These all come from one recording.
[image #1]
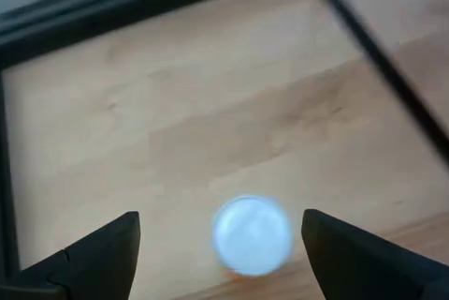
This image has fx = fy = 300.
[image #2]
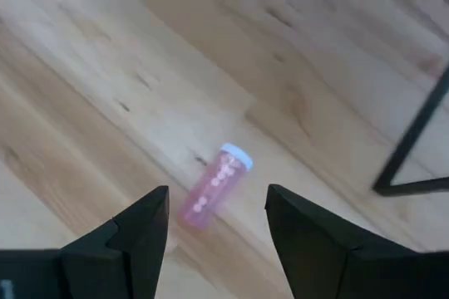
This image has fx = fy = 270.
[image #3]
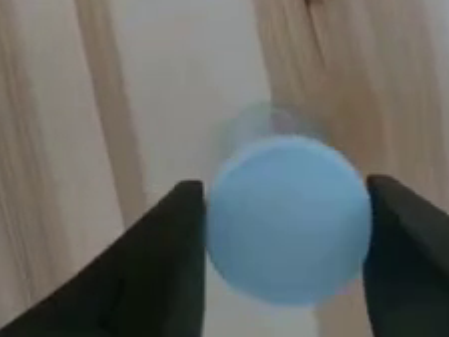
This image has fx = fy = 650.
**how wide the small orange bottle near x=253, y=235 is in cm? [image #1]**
2.6 cm

